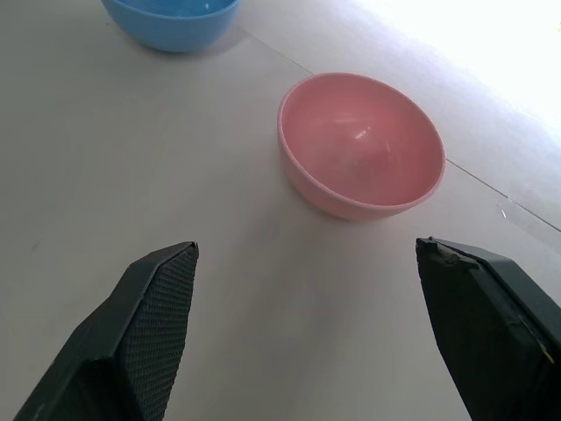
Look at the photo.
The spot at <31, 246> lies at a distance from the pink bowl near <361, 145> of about twenty-seven centimetres.
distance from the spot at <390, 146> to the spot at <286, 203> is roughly eleven centimetres
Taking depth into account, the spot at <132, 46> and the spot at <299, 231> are twenty-five centimetres apart.
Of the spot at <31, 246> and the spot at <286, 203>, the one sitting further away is the spot at <286, 203>.
